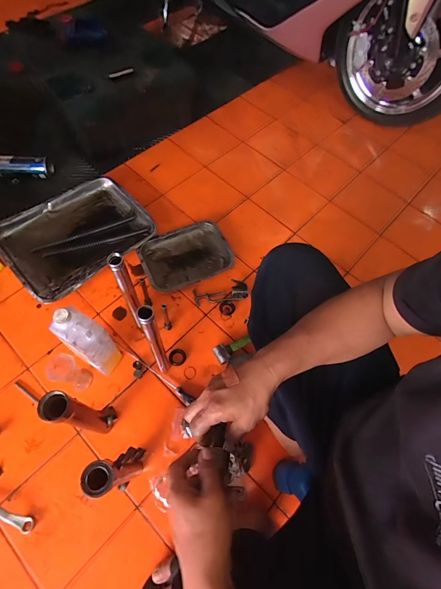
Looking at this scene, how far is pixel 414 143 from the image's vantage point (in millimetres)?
1256

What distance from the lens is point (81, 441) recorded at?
69.2cm

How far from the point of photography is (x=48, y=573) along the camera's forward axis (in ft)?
1.896

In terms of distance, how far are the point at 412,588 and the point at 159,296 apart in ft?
2.313

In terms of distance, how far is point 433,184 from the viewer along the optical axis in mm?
1129

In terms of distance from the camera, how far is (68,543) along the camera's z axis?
60.1 cm

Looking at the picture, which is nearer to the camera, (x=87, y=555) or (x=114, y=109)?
(x=87, y=555)

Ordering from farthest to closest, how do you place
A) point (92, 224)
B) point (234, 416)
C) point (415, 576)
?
1. point (92, 224)
2. point (234, 416)
3. point (415, 576)

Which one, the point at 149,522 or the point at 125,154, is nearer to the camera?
the point at 149,522

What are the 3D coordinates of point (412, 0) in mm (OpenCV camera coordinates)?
(510, -779, 825)

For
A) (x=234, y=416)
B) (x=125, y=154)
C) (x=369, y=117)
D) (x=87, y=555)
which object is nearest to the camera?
(x=234, y=416)

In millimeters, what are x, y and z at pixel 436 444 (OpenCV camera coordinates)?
(189, 131, 272)

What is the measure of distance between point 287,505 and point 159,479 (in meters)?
0.277

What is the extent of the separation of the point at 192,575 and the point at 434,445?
0.249 meters

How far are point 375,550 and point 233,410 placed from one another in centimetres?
18.3

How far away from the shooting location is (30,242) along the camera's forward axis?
2.913 ft

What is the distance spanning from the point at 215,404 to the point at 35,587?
0.552 meters

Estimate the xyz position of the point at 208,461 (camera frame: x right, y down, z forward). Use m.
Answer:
(-0.014, 0.197, 0.366)

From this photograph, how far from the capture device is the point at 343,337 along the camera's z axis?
1.342 feet

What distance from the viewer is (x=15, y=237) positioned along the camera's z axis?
0.869 meters

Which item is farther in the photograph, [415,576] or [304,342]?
[304,342]

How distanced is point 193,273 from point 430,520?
2.353ft

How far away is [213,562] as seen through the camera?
290 millimetres
